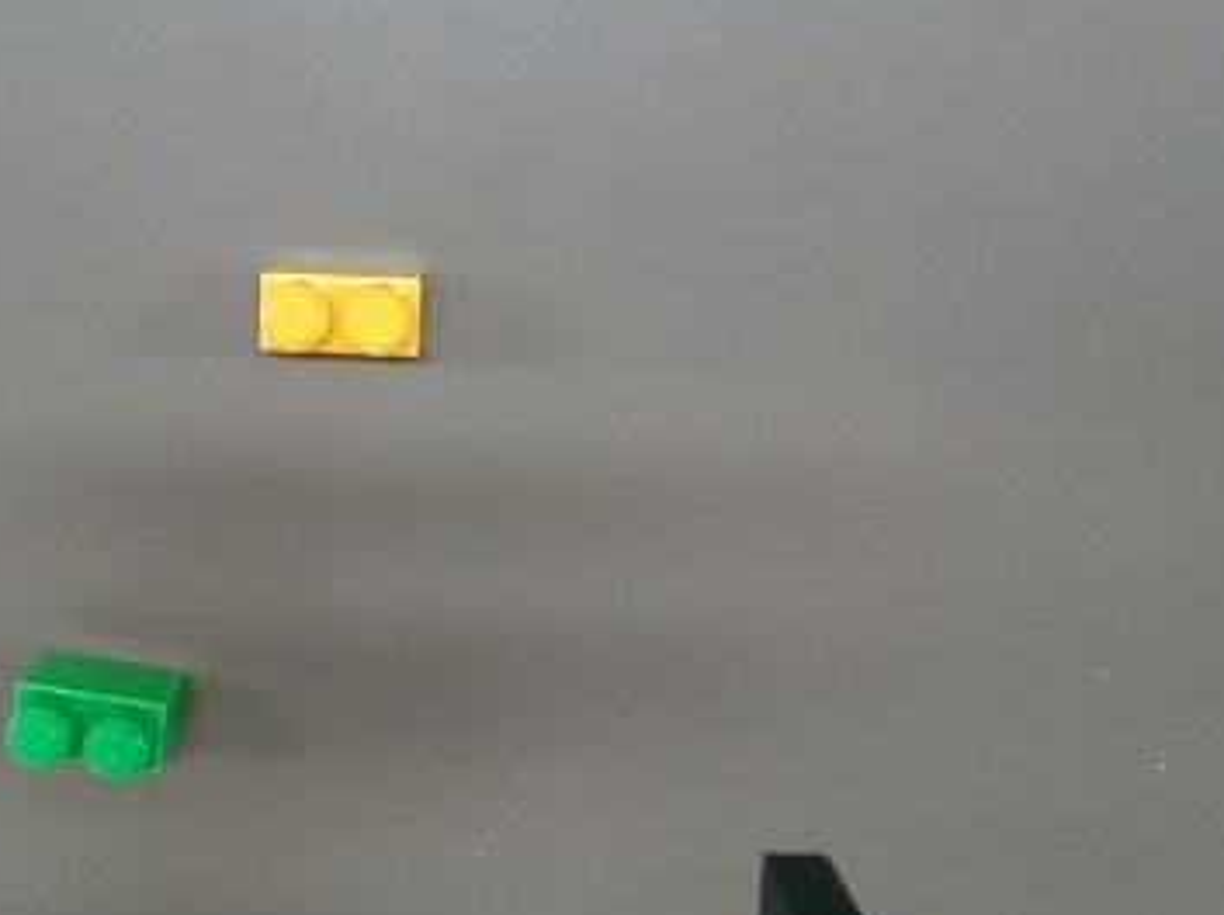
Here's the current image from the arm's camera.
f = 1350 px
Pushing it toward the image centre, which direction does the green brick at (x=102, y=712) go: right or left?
right

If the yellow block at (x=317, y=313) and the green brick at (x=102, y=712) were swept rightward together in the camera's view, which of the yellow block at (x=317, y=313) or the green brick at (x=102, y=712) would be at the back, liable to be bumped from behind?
the green brick

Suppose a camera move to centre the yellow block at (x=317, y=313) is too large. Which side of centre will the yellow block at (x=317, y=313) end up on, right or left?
right

